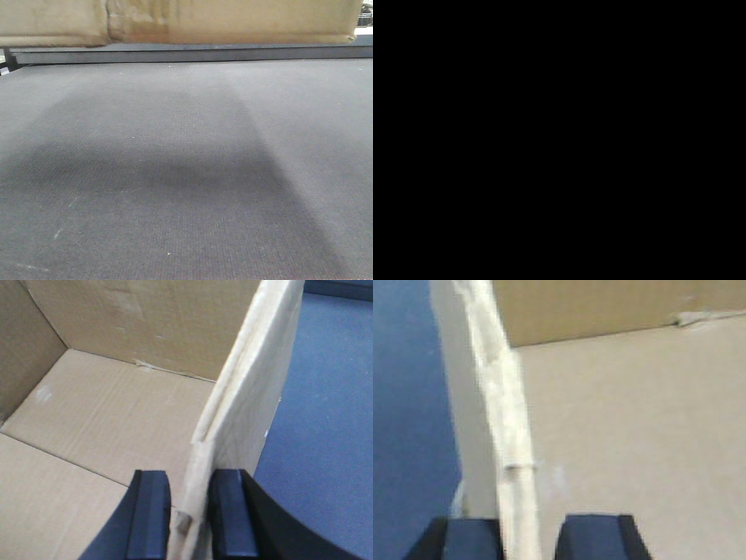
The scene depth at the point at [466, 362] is 0.114 m.
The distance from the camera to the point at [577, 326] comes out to 0.350 m.
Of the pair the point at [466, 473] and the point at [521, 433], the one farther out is the point at [466, 473].
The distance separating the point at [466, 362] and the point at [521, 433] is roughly 0.022 m.
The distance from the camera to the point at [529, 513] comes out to 0.097 m.
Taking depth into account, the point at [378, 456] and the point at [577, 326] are 0.283 m apart.
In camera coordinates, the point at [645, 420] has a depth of 0.334 m.
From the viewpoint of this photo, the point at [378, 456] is 0.558 m away.
